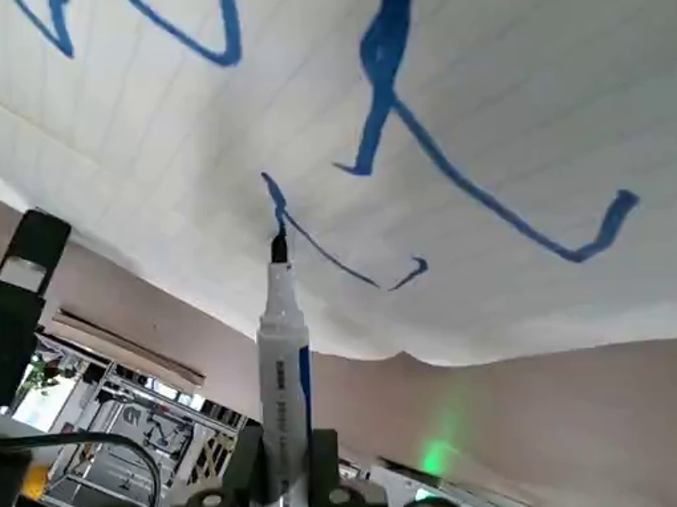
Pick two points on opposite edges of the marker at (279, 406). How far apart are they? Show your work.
Actual span ≈ 1.2 cm
Endpoints: (263, 407), (309, 405)
Apparent span = √((309 - 263)² + (407 - 405)²) = 46 px
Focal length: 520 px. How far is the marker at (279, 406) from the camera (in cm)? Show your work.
Depth = focal length × actual span / apparent span = 520 × 1.2 / 46 = 13.6 cm
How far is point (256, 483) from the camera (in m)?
0.128
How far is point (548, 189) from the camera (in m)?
0.086
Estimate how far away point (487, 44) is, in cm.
6.6
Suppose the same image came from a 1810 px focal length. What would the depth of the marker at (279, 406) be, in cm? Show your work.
Depth = focal length × actual span / apparent span = 1810 × 1.2 / 46 = 47.2 cm
